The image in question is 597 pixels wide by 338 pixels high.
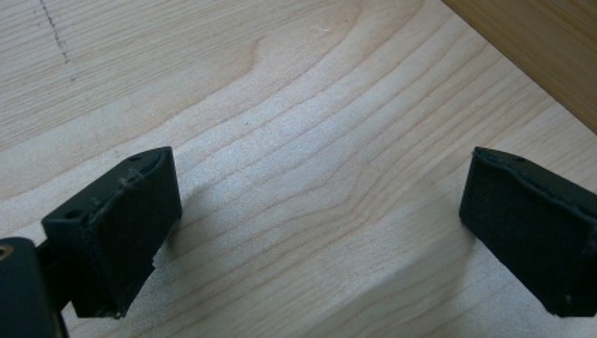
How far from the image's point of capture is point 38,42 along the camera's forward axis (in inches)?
4.84

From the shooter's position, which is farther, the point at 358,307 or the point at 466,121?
the point at 466,121

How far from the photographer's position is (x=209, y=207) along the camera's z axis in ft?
0.318

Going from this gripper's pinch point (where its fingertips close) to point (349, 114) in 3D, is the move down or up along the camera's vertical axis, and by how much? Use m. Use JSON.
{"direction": "up", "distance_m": 0.021}

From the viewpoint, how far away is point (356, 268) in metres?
0.090

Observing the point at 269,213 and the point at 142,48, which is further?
the point at 142,48

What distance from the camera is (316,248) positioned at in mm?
92

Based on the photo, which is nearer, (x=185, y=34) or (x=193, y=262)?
(x=193, y=262)

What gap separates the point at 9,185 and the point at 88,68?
0.050 metres

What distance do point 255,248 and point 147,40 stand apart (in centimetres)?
9.6

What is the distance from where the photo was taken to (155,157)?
0.256 ft

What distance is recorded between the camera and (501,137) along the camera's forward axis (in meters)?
0.106

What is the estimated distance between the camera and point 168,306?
86 mm

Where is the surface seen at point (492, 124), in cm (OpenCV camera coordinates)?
(6.9, -1.6, 10.8)

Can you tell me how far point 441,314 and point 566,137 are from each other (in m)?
0.078

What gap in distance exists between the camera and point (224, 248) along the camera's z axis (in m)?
0.092

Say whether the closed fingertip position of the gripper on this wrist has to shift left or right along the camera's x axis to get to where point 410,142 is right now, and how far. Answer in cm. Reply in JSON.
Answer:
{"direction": "right", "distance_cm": 2.9}

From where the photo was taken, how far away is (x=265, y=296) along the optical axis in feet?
0.285

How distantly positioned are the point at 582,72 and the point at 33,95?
0.194 metres

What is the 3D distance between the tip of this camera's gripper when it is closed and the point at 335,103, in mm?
26

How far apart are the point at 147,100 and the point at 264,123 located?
4.5cm

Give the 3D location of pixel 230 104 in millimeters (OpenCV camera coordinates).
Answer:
(-25, -24, 112)

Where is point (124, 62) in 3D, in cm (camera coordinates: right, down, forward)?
(-6.8, -4.2, 11.9)

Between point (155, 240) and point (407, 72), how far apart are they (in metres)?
0.104

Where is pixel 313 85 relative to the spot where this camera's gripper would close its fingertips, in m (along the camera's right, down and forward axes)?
(-0.004, -0.034, 0.003)
